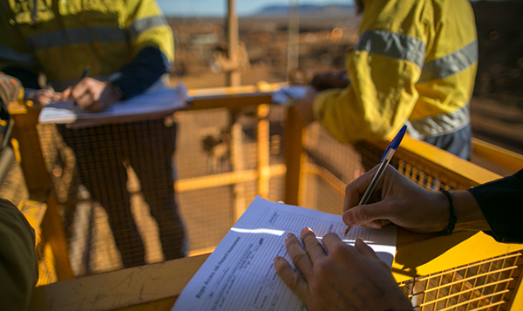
Input: If I drew a straight line from the black wristband located at column 452, row 215 to the document page located at column 118, row 111, how long would it be?
Output: 59.5 cm.
Input: In the real world, how long is the blue ballpoint pen located at column 382, row 167?
Output: 14.1 cm.
Input: Tell me the actual length of the document page located at column 118, row 111.
Output: 29.7 cm.
